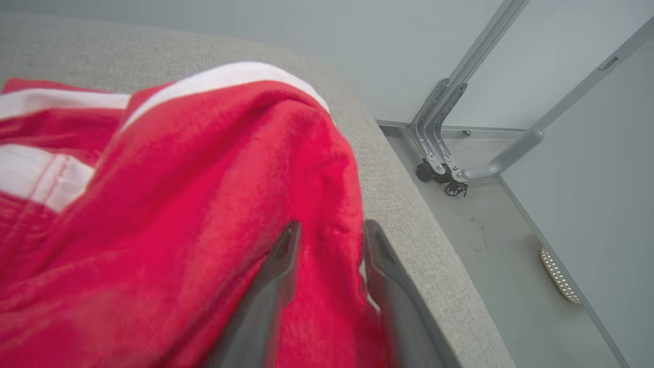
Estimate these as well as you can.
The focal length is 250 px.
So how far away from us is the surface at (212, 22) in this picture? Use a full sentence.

The z-distance from the camera to the surface at (212, 22) is 45.5 centimetres.

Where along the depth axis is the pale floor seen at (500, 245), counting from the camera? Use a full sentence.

The photo places the pale floor seen at (500, 245) at a depth of 75.0 centimetres.

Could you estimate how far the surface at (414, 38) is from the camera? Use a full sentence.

The photo places the surface at (414, 38) at a depth of 60.1 centimetres.

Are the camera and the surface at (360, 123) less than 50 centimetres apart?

Yes.

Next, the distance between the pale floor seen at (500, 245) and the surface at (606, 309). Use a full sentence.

The 3D distance between the pale floor seen at (500, 245) and the surface at (606, 309) comes to 26.7 centimetres.

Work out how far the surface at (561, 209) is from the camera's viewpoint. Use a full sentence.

From where the picture was taken, the surface at (561, 209) is about 63.7 centimetres away.

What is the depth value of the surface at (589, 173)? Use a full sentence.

The surface at (589, 173) is at a depth of 58.1 centimetres.

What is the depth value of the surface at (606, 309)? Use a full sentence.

Measured from the camera, the surface at (606, 309) is 53.2 centimetres away.

